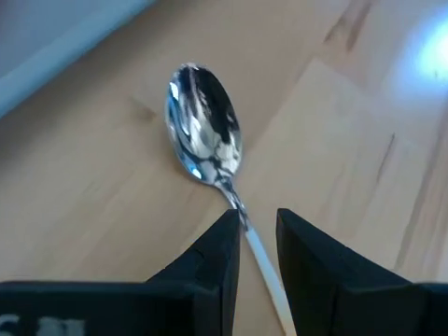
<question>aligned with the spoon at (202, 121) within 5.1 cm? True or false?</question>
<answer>true</answer>
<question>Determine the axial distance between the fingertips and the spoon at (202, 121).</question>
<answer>3.7 cm more.</answer>
